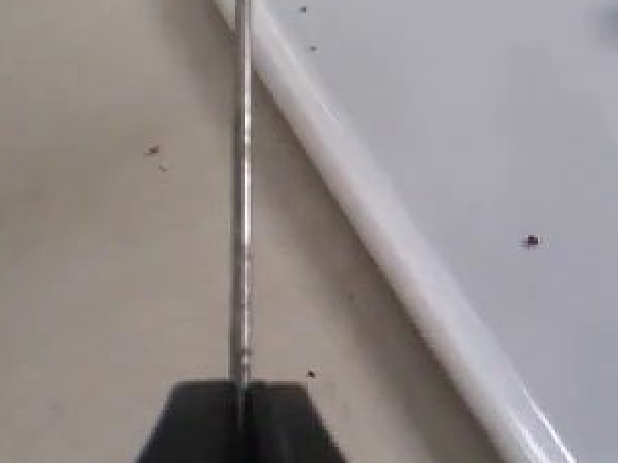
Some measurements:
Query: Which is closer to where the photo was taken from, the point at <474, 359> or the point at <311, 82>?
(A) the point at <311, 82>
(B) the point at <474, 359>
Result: B
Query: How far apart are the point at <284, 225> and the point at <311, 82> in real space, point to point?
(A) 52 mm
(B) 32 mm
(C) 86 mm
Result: A
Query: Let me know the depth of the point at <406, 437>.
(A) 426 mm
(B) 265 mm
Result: B
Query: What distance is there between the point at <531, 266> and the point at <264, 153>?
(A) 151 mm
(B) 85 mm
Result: B
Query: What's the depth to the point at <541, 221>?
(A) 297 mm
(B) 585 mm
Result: A
